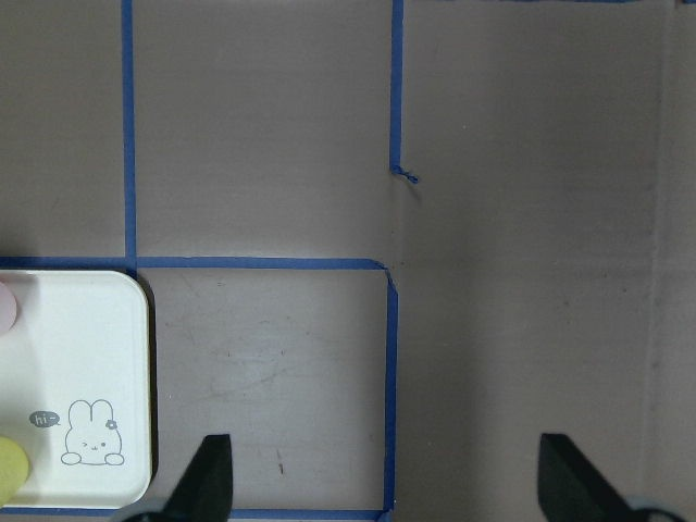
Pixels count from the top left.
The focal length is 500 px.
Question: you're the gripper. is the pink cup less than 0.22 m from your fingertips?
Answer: no

